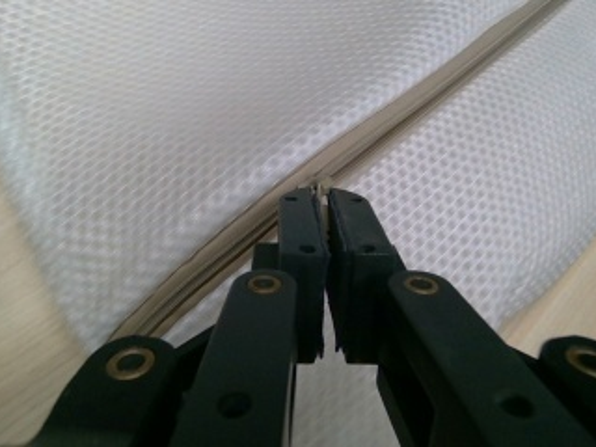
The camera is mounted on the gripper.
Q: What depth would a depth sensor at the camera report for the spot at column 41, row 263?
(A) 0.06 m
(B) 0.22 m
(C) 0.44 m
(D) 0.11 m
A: D
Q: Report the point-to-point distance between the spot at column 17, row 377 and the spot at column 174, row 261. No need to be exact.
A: 0.06 m
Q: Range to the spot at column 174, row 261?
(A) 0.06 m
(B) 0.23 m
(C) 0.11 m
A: C
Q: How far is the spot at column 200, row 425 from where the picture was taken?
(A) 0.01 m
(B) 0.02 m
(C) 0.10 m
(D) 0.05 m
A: D
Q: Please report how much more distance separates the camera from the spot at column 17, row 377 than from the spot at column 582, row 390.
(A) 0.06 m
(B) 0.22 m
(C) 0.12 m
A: A
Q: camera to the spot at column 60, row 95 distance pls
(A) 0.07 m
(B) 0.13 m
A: B
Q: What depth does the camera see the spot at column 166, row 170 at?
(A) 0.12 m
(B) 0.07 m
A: A
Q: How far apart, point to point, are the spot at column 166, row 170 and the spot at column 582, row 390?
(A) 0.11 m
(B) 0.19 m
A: A
